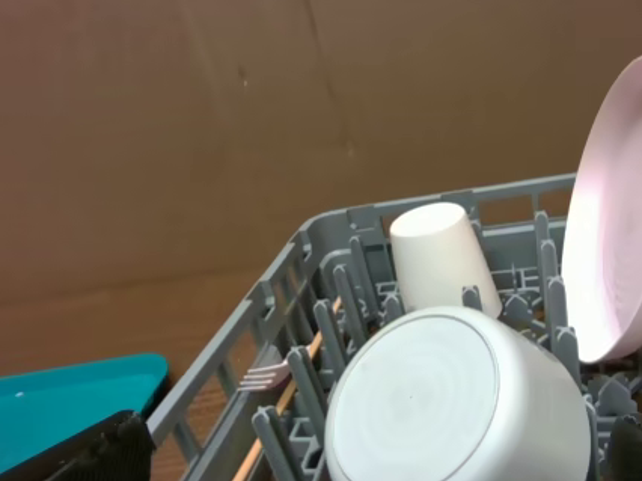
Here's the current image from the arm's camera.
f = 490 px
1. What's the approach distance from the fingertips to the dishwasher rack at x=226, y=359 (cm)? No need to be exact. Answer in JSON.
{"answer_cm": 19}
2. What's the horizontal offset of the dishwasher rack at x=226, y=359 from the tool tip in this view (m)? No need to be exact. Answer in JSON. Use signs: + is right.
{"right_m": -0.10}
